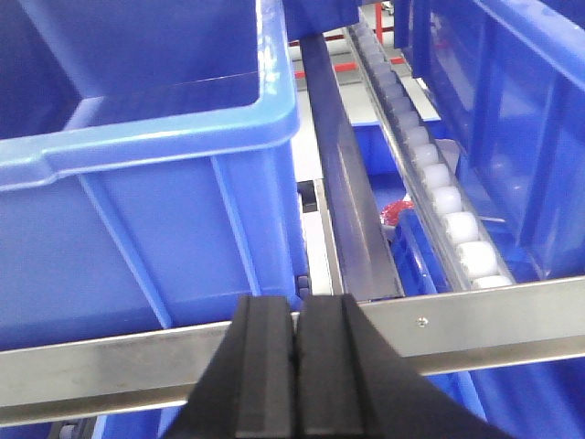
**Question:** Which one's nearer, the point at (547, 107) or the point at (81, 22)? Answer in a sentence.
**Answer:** Comparing how far the point at (547, 107) and the point at (81, 22) are from the camera, the nearer is the point at (547, 107).

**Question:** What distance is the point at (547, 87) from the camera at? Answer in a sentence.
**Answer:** The range from the camera to the point at (547, 87) is 278 millimeters.

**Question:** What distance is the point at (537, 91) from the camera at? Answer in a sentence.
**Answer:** Looking through the camera, the point at (537, 91) is about 292 millimeters away.

